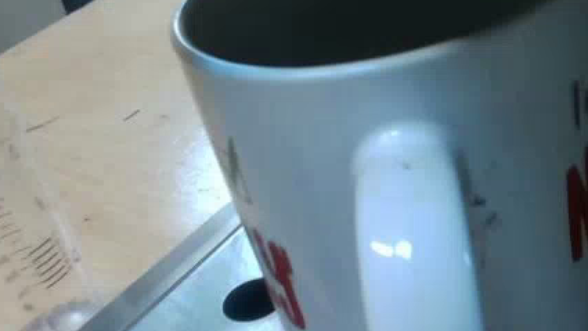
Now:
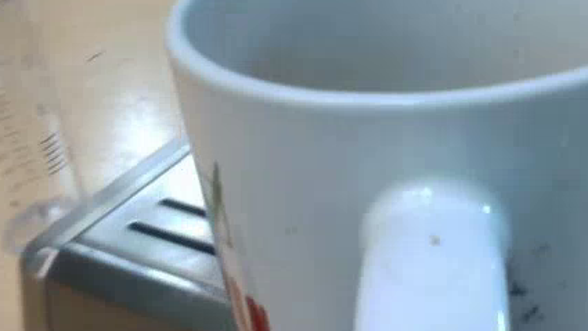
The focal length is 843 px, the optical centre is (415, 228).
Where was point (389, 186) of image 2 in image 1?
moved
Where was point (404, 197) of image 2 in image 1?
moved
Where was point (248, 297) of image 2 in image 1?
moved
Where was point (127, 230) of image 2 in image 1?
out of view
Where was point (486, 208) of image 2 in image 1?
moved
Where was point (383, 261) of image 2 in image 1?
moved
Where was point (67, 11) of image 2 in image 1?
[116, 56]
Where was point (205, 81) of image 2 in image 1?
moved
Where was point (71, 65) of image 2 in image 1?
[113, 121]
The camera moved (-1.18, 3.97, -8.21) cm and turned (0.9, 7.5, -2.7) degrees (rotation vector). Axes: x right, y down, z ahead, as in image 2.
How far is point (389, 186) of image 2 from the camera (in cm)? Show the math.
Same point in image 1: it moved, so can't triangulate
Depth ≈ 11.1 cm
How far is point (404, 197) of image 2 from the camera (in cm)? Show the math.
Same point in image 1: it moved, so can't triangulate
Depth ≈ 10.8 cm
